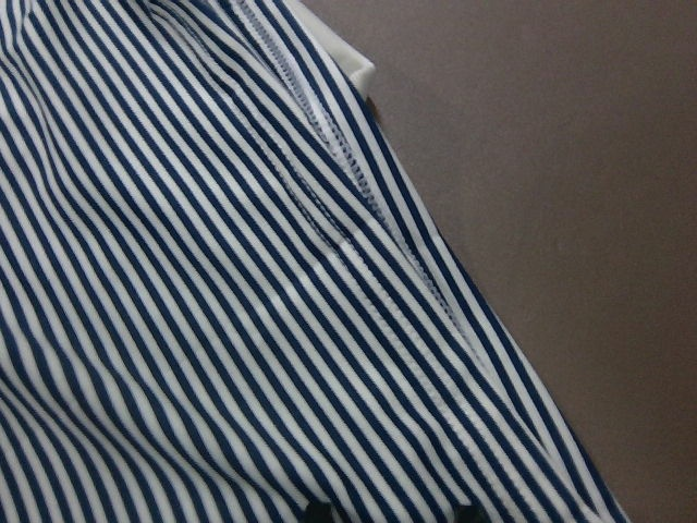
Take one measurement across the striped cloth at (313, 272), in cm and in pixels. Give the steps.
Actual span ≈ 16.8 cm
Endpoints: (313, 39), (313, 500)
Span in the image = 500 − 39 = 461 px
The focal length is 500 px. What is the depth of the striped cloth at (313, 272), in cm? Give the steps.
Distance from the camera = focal length × actual span / span in the image = 500 × 16.8 / 461 = 18.2 cm
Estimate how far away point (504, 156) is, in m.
0.20
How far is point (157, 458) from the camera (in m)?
0.16
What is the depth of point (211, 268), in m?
0.18
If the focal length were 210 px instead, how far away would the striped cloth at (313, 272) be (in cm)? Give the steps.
Distance from the camera = focal length × actual span / span in the image = 210 × 16.8 / 461 = 7.7 cm
